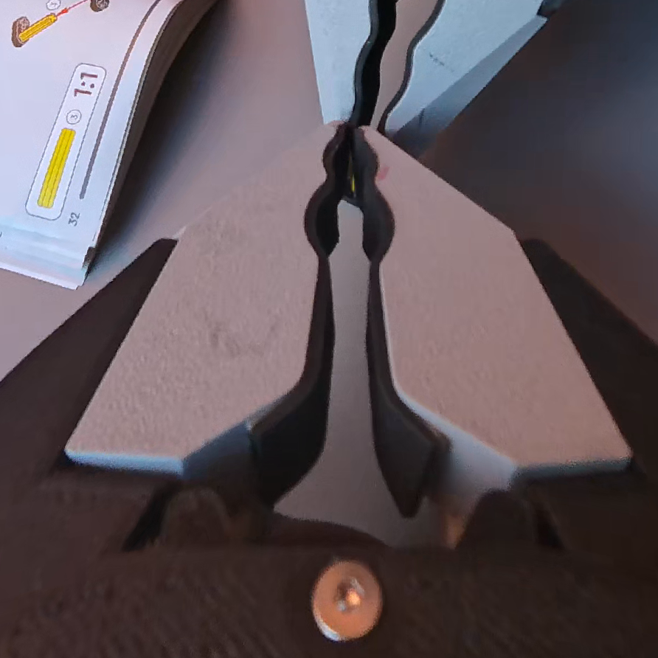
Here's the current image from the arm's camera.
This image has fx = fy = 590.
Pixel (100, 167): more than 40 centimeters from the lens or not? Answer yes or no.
No.
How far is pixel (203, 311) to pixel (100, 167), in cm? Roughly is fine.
10 centimeters.
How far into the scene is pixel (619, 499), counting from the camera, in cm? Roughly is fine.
7 centimeters.
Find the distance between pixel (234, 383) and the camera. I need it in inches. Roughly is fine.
3 inches.
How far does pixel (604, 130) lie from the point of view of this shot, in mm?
179 millimeters.
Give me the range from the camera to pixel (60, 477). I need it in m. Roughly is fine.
0.07 meters.
